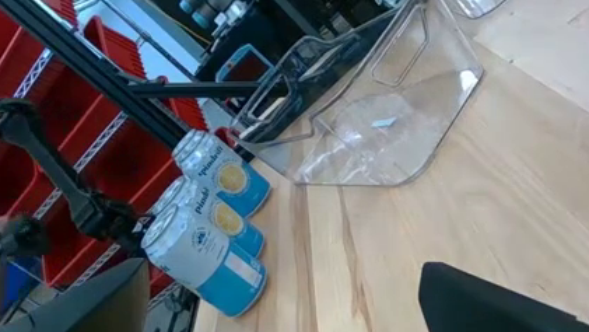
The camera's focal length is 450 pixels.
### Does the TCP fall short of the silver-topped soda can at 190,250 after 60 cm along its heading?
No

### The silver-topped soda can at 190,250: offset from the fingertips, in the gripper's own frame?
The gripper should go 6.1 cm to the left, 14.2 cm down and 28.6 cm forward.

